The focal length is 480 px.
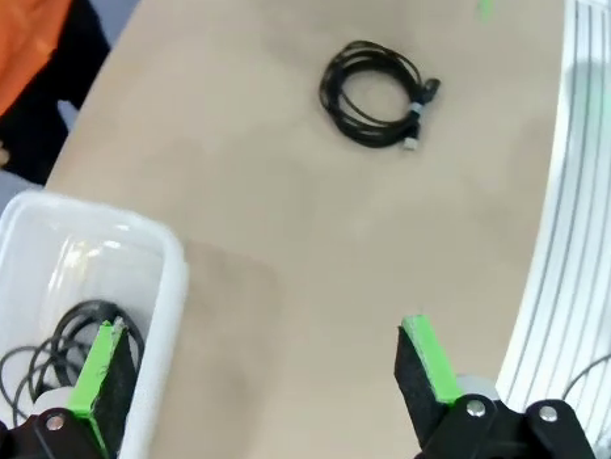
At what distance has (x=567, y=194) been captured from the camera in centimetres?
66.0

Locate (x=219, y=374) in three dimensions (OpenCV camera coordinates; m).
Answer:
(-0.092, 0.159, 0.499)

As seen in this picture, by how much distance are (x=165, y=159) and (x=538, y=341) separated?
1.862ft

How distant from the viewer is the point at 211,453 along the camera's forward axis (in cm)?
48.1

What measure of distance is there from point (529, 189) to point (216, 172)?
1.213 feet

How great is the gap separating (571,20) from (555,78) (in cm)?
30.7

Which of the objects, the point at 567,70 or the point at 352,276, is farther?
the point at 567,70

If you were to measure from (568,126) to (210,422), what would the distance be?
681 millimetres

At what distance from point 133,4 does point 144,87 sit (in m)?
1.399

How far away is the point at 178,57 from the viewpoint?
587 millimetres

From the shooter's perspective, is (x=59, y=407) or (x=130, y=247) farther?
(x=130, y=247)

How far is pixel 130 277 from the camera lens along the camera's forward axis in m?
0.522

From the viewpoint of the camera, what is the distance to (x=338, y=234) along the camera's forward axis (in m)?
0.523

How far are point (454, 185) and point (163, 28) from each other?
17.31 inches

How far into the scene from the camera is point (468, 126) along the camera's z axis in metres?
0.540

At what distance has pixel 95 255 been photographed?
0.530 meters

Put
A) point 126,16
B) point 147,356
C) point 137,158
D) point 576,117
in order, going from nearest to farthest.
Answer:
1. point 147,356
2. point 137,158
3. point 576,117
4. point 126,16

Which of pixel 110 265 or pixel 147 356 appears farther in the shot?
pixel 110 265

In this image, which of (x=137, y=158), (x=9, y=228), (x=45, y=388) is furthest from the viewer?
(x=137, y=158)

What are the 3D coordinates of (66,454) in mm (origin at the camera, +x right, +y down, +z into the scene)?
(-47, 47, 81)

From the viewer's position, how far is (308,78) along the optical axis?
56.6 centimetres

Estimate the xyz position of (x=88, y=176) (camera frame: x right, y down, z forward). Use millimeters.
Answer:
(-276, -66, 560)

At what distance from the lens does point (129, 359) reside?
0.441ft
